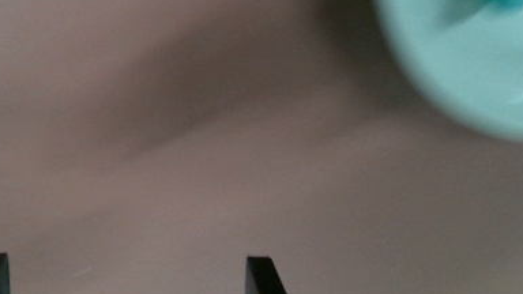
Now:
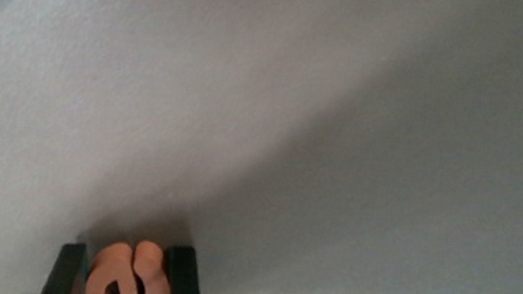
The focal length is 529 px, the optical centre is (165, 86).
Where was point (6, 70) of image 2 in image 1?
out of view
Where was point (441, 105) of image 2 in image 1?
out of view
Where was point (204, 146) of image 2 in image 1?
out of view
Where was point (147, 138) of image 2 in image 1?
out of view
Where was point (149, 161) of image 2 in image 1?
out of view
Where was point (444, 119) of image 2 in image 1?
out of view
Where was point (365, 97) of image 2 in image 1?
out of view
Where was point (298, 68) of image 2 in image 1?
out of view
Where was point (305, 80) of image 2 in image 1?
out of view
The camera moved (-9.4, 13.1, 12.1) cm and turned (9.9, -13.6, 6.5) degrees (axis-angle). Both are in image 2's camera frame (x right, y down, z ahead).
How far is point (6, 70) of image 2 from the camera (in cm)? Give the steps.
In image 1: out of view, so can't triangulate
Estimated depth ~ 15.1 cm
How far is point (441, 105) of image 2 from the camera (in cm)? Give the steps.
In image 1: out of view, so can't triangulate
Estimated depth ~ 13.8 cm
